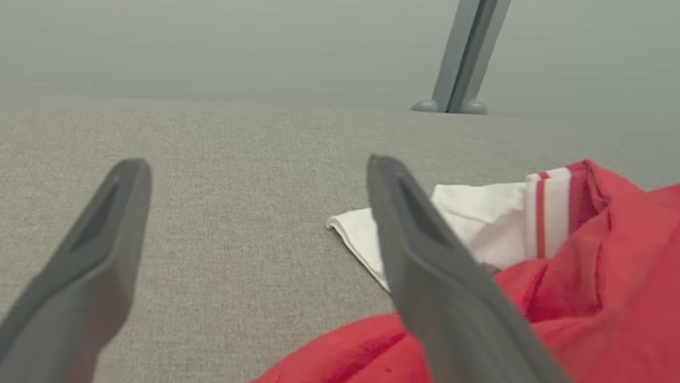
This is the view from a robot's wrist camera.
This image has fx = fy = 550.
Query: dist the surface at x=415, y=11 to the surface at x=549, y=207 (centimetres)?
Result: Just about 51.4 centimetres.
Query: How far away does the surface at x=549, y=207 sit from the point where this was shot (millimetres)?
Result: 272 millimetres or so.
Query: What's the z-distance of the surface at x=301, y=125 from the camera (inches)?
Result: Close to 17.1 inches.
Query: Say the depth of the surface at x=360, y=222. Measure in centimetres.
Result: 31.9 centimetres, roughly.
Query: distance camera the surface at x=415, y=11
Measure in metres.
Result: The depth is 0.723 metres.
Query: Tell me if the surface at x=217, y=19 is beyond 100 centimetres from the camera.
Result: no
